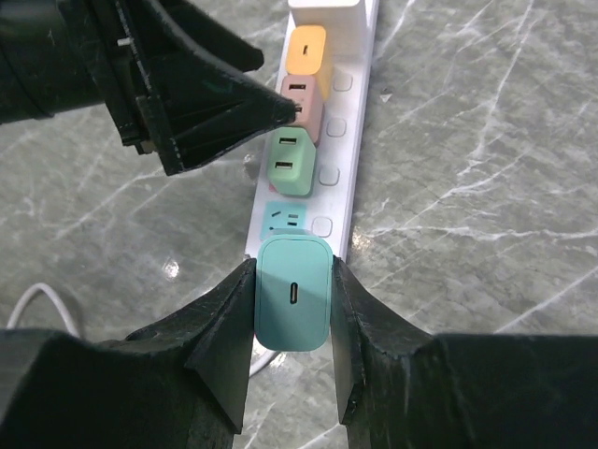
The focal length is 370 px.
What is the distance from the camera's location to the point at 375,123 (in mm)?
327

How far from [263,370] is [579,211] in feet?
0.907

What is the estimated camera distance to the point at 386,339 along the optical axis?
7.2cm

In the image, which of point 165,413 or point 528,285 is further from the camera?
point 528,285

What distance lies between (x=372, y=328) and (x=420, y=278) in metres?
0.225

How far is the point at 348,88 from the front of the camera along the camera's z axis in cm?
30.7

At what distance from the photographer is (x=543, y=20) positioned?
0.316 metres

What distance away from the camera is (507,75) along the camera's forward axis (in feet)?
1.023

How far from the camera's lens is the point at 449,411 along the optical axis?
3.3 centimetres

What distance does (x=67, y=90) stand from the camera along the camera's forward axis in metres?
0.182

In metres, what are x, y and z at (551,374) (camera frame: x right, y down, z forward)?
(0.022, 0.013, 0.032)

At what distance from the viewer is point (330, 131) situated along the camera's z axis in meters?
0.301

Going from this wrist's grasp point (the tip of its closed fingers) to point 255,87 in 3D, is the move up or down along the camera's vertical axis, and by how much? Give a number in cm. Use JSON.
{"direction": "up", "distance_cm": 9.4}

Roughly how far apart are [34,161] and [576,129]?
52.8 cm

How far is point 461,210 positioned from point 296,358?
7.03 inches

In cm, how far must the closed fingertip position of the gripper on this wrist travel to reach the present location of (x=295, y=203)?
14.8

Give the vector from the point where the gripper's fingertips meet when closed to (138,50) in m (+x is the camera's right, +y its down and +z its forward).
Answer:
(-0.065, -0.090, 0.003)

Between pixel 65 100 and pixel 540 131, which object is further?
pixel 540 131

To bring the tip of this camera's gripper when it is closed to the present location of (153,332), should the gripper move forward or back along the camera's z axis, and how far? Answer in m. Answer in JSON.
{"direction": "back", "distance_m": 0.072}

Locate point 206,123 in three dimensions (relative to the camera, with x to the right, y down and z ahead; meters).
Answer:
(-0.054, -0.053, 0.199)

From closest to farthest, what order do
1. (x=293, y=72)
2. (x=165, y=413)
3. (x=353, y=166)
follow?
(x=165, y=413) < (x=293, y=72) < (x=353, y=166)

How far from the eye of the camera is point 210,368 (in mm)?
81

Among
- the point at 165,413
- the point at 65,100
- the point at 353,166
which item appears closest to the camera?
the point at 165,413

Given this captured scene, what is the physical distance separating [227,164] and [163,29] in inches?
7.70

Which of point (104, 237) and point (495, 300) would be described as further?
point (104, 237)

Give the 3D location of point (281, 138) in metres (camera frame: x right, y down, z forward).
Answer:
(-0.017, -0.059, 0.258)

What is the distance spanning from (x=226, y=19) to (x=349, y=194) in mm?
249
